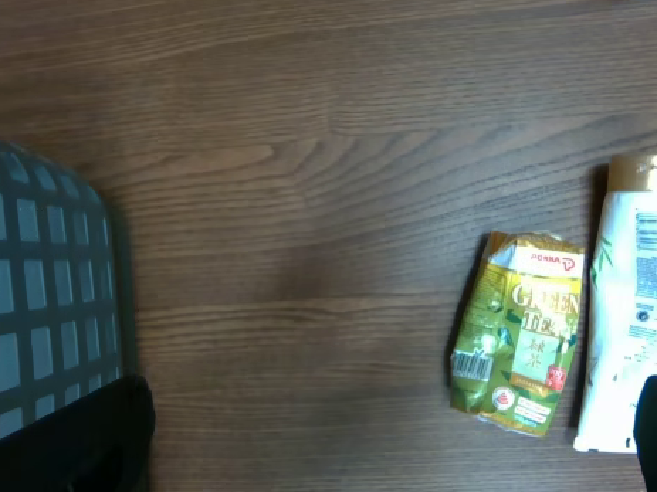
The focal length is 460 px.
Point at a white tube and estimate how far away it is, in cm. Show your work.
Pixel: (637, 272)
Edge pixels: (623, 451), (652, 154)
Size in the image = sqrt((652 - 623)^2 + (451 - 154)^2) = 298 px
True size ≈ 20.4 cm
Distance from the camera = focal length * true size / size in the image = 460 * 20.4 / 298 = 31.5 cm
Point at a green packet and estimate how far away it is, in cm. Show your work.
Pixel: (512, 356)
Edge pixels: (491, 421), (549, 236)
Size in the image = sqrt((549 - 491)^2 + (421 - 236)^2) = 194 px
True size ≈ 12.8 cm
Distance from the camera = focal length * true size / size in the image = 460 * 12.8 / 194 = 30.4 cm
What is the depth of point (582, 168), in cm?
35.1
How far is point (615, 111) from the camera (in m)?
0.35
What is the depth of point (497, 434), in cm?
34.4
